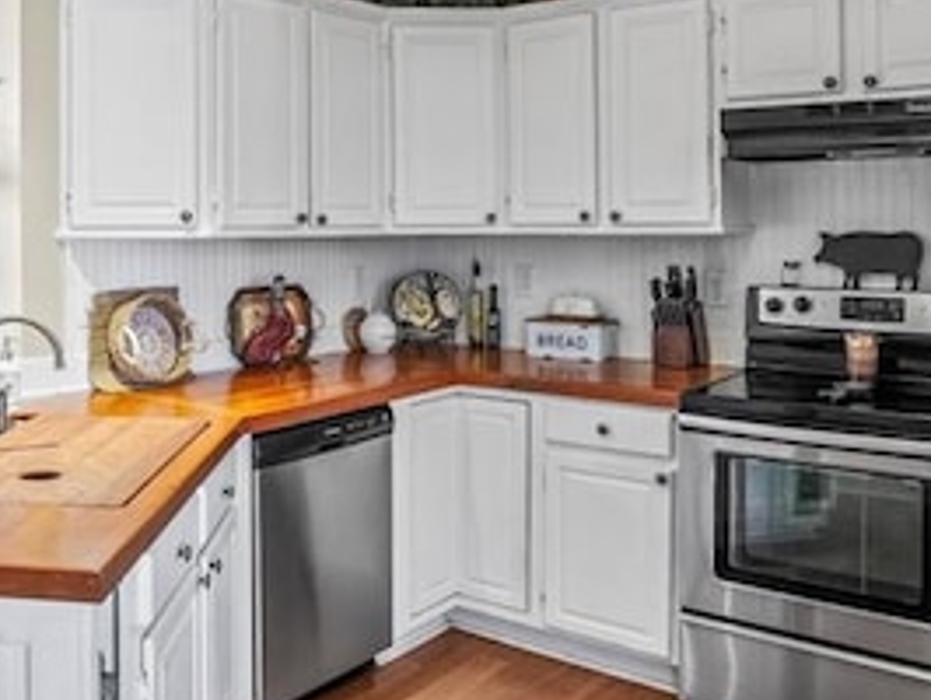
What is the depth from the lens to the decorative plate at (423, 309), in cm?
441.0
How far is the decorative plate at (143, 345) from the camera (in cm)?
348.0
